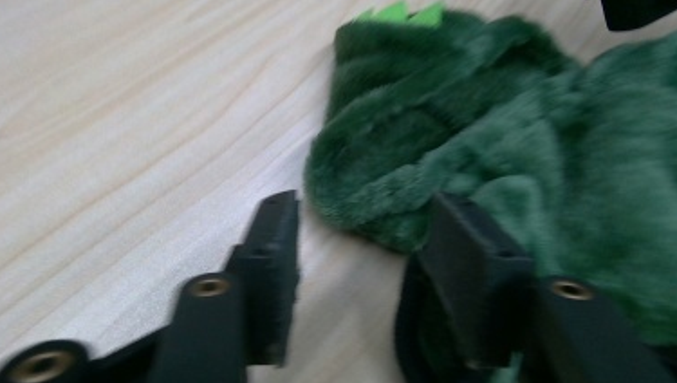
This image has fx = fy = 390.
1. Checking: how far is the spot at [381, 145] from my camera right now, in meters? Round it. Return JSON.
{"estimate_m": 0.15}
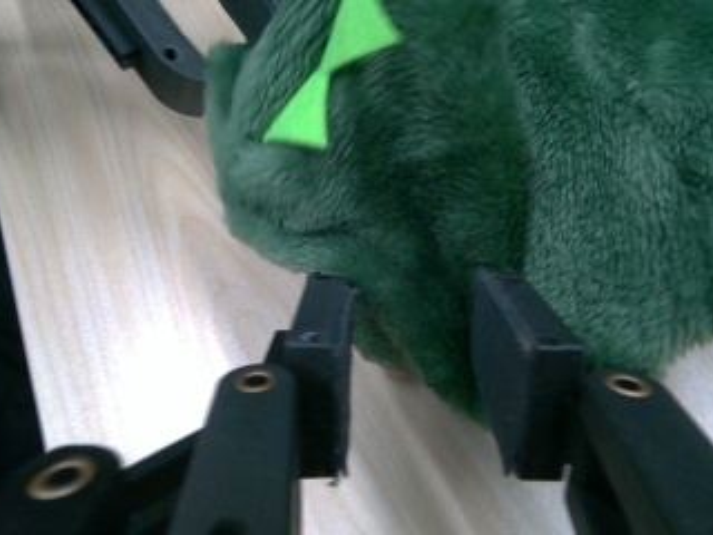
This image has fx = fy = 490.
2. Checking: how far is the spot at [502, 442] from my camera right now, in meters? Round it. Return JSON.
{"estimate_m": 0.08}
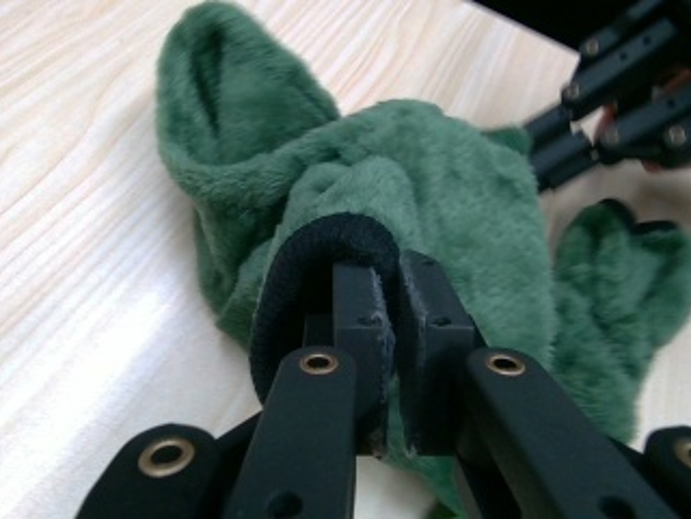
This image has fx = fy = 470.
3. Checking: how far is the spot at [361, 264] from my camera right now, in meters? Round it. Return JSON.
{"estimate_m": 0.10}
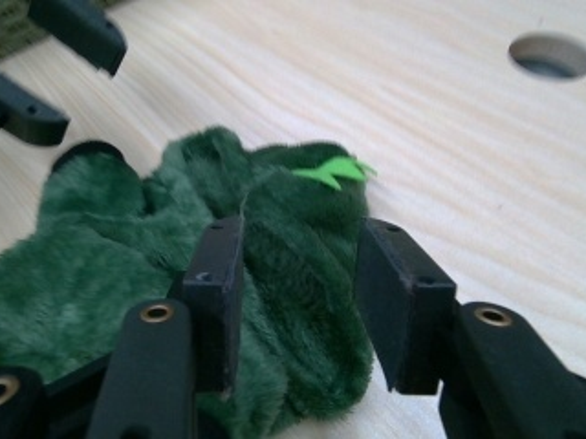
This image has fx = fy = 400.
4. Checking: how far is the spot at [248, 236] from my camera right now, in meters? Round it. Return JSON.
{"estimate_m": 0.15}
